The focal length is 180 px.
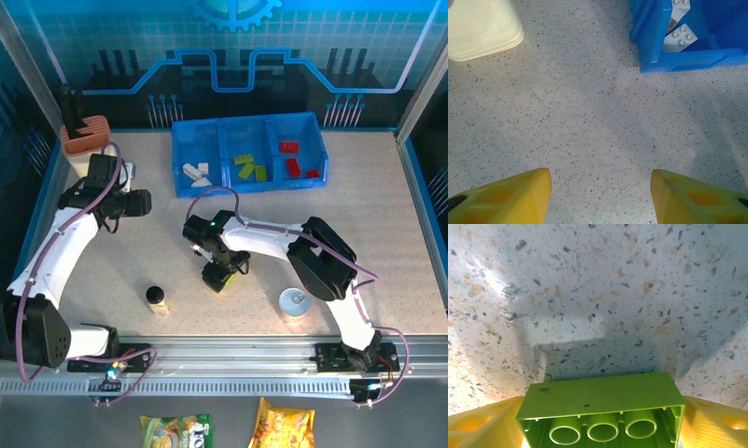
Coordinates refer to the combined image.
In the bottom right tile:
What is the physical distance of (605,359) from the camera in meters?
0.08

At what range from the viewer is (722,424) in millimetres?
62

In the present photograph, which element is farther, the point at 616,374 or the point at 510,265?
the point at 616,374

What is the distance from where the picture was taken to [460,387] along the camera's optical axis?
0.294 ft

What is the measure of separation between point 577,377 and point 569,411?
0.070ft

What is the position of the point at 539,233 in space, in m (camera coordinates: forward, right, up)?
(0.060, -0.020, 0.034)

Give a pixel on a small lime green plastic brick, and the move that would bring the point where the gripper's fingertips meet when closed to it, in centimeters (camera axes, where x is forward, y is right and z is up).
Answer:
[602,399], offset (-2.0, 0.0, 1.0)

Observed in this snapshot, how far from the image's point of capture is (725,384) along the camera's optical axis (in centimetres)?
9.4

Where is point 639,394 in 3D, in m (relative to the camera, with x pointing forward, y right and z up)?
(0.073, 0.017, -0.023)

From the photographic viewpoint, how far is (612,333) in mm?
78

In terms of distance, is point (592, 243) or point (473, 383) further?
point (473, 383)

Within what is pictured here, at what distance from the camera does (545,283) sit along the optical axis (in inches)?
2.65

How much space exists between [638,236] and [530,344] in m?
0.06

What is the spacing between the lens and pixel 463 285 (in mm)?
66

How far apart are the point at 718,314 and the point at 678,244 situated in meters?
0.03

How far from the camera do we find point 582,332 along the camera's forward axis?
77 millimetres

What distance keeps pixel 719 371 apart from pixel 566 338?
0.08 meters
